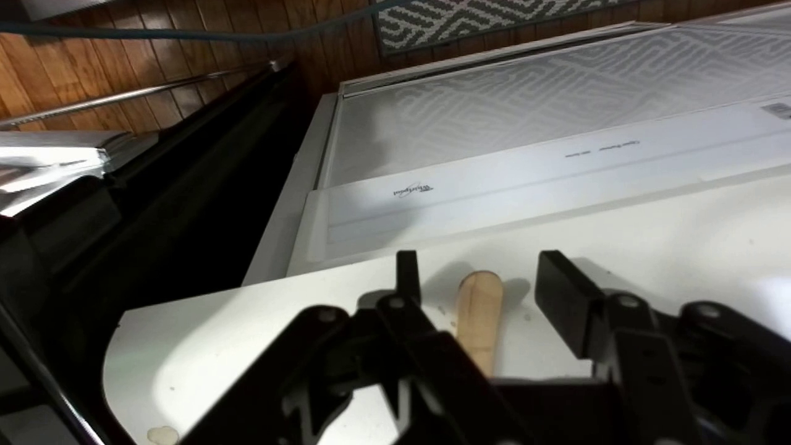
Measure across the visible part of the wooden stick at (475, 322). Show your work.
Real span ≈ 1.5 cm
Opposite edges: (458, 320), (498, 325)
Apparent span = √((498 - 458)² + (325 - 320)²) = 40 px
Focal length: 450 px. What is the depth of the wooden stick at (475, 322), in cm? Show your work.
Depth = focal length · real span / apparent span = 450 · 1.5 / 40 = 16.9 cm
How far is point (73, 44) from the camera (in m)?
0.95
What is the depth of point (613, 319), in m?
0.12
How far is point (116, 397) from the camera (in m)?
0.18
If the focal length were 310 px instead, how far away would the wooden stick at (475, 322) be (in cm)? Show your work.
Depth = focal length · real span / apparent span = 310 · 1.5 / 40 = 11.6 cm
